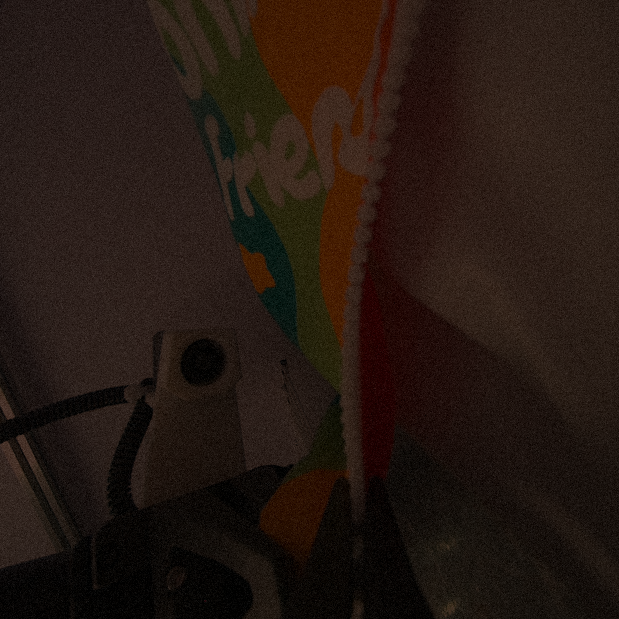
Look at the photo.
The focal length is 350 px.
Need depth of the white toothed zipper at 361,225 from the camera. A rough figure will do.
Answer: 8 cm
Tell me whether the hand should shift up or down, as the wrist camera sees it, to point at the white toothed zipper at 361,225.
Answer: up
